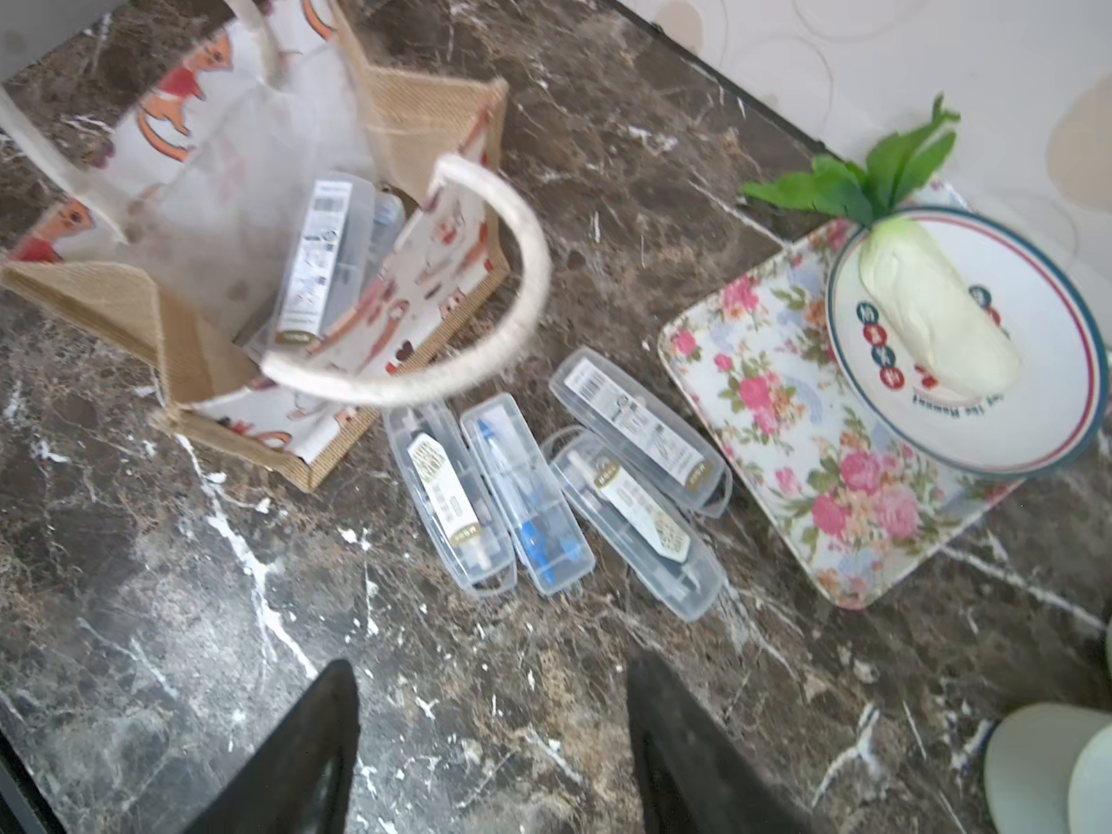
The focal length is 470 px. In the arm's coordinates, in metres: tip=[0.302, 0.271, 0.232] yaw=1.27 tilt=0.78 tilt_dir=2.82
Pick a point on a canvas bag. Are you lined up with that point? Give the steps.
Canvas bag: pixel (126, 285)
Spot straight below the gripper: (487, 612)
Error right in the image ≈ -0.169 m
Error up in the image ≈ 0.137 m
Image right, in the arm's axes = (cos(yaw), sin(yaw)) = (cos(1.27), sin(1.27)) = (0.296, 0.955)
Image up, in the arm's axes = (-sin(yaw), cos(yaw)) = (-0.955, 0.296)
Move = error right × image right + error up × image up = -0.169 × (0.296, 0.955) + 0.137 × (-0.955, 0.296) = (-0.181, -0.121) m
New position = tip + move = (0.302, 0.271) + (-0.181, -0.121) = (0.121, 0.150) m
Length of the move = √((-0.181)² + (-0.121)²) = 0.218 m
Lined up (within 0.02 m)? 0.218 ≥ 0.02, so no
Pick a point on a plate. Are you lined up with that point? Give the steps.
Plate: pixel (1010, 436)
Spot straight below the gripper: (487, 612)
Error right in the image ≈ 0.363 m
Error up in the image ≈ 0.110 m
Image right, in the arm's axes = (cos(yaw), sin(yaw)) = (cos(1.27), sin(1.27)) = (0.296, 0.955)
Image up, in the arm's axes = (-sin(yaw), cos(yaw)) = (-0.955, 0.296)
Move = error right × image right + error up × image up = 0.363 × (0.296, 0.955) + 0.110 × (-0.955, 0.296) = (0.002, 0.379) m
New position = tip + move = (0.302, 0.271) + (0.002, 0.379) = (0.304, 0.650) m
Length of the move = √(0.002² + 0.379²) = 0.379 m
Lined up (within 0.02 m)? 0.379 ≥ 0.02, so no
